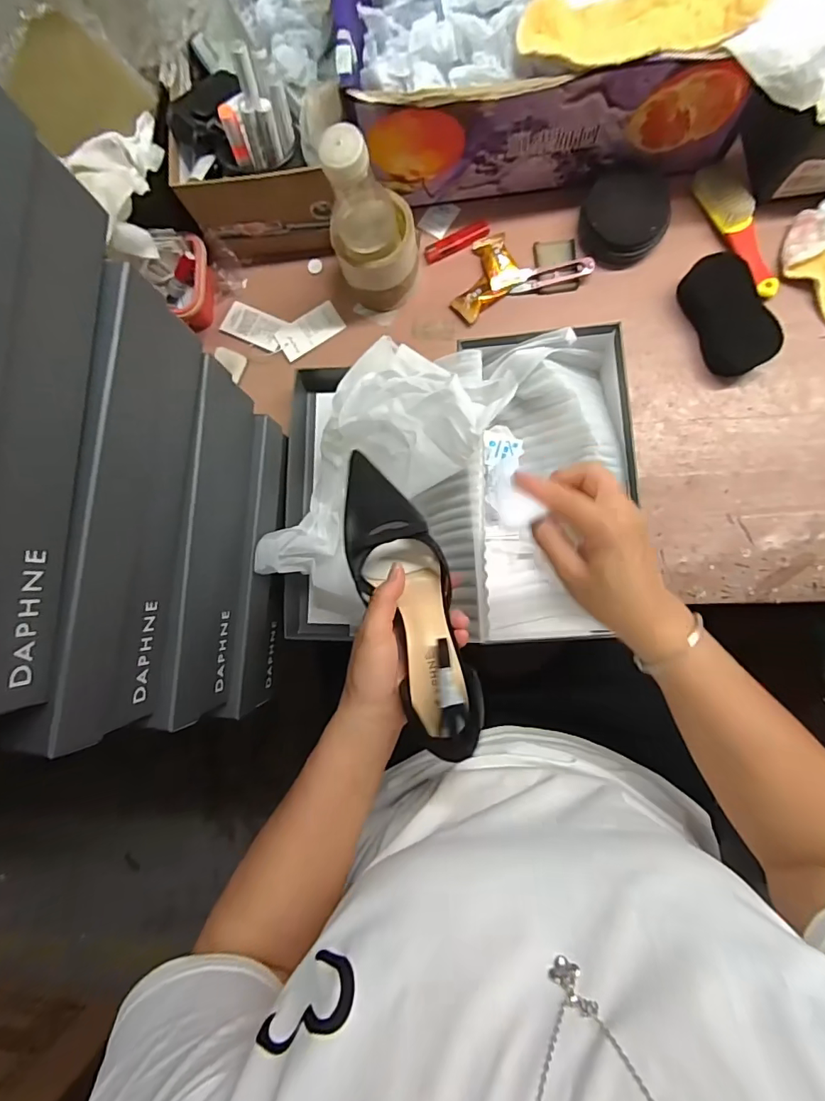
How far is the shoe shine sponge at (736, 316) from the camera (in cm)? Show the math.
Edge pixels: (696, 262), (756, 368)
Physical size across the line of sight: about 13.0 cm
Apparent size = sqrt((756 - 696)^2 + (368 - 262)^2) = 122 px
Focal length: about 490 px
Depth = focal length * physical size / apparent size = 490 * 13.0 / 122 = 52.2 cm
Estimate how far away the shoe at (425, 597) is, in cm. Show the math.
Edge pixels: (353, 452), (468, 759)
Physical size across the line of sight: about 25.6 cm
Apparent size = sqrt((468 - 353)^2 + (759 - 452)^2) = 328 px
Depth = focal length * physical size / apparent size = 490 * 25.6 / 328 = 38.2 cm
